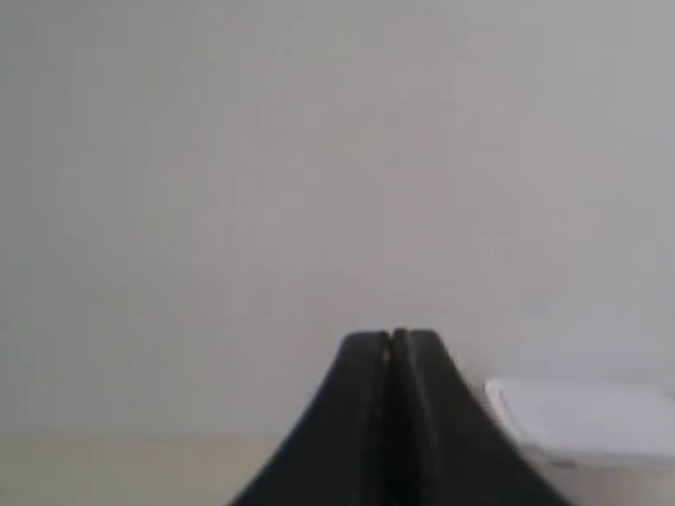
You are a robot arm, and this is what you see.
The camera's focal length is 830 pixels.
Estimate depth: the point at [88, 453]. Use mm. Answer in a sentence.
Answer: The range from the camera to the point at [88, 453] is 683mm.
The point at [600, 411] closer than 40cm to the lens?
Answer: No.
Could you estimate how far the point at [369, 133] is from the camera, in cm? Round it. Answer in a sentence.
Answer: The depth of the point at [369, 133] is 64cm.
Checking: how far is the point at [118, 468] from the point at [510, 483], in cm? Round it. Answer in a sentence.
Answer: The direct distance between the point at [118, 468] and the point at [510, 483] works out to 63cm.
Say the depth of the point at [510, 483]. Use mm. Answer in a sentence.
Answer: From the lens, the point at [510, 483] is about 79mm away.
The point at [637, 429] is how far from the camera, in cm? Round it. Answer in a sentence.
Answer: The point at [637, 429] appears at a camera distance of 65cm.
